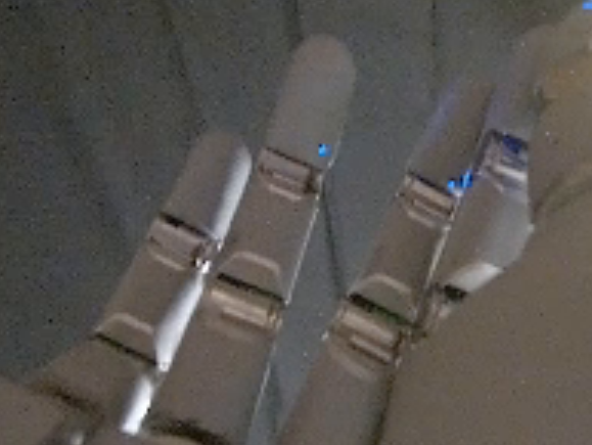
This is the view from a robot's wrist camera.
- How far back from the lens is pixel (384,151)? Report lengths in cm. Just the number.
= 57.9
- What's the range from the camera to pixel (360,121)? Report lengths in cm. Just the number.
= 56.6
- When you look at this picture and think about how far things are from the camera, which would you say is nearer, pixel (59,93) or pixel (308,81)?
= pixel (308,81)
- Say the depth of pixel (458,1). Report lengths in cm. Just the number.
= 53.6
